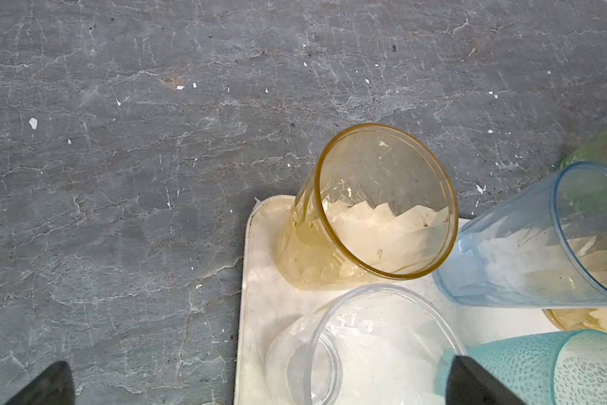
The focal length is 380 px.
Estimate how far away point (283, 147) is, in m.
0.367
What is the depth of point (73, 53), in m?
0.358
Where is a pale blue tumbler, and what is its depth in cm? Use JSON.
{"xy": [560, 256], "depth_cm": 22.2}
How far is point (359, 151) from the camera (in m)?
0.226
